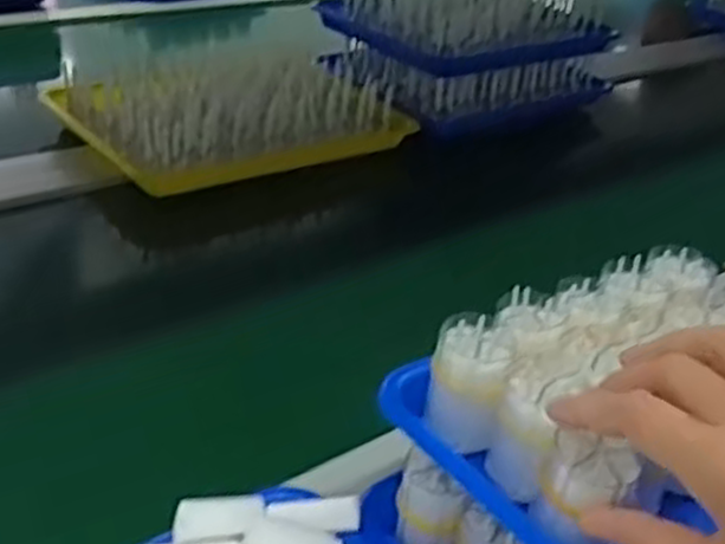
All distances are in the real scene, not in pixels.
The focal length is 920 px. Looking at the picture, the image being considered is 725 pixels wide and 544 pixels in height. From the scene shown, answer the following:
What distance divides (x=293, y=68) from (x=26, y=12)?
20.12 inches

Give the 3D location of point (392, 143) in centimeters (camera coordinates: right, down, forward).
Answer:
(3.1, -13.5, 96.7)

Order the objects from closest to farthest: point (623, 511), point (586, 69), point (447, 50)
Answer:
point (623, 511)
point (447, 50)
point (586, 69)

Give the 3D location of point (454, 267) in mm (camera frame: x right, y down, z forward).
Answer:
(115, -5, 1147)

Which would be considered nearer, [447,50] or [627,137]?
[447,50]

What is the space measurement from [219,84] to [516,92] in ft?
1.19

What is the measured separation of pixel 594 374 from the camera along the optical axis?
1.427ft

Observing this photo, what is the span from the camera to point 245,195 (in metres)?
0.90

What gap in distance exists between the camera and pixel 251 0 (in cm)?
141.8

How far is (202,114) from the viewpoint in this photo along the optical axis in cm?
83.5

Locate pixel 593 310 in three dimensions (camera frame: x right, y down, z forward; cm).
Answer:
(12.0, 2.0, 48.3)

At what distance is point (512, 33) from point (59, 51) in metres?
0.69

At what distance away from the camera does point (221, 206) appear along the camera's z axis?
2.923 ft

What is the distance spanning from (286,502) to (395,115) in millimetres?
573

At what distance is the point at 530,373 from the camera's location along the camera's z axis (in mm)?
431

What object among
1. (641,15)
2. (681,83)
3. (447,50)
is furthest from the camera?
(641,15)

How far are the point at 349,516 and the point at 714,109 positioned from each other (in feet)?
5.38

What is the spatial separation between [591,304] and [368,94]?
506 mm

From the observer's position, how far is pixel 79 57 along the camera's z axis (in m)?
1.33

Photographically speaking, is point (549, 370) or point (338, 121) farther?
point (338, 121)

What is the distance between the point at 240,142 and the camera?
862mm

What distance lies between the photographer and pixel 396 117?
3.189ft

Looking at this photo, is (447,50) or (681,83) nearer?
(447,50)
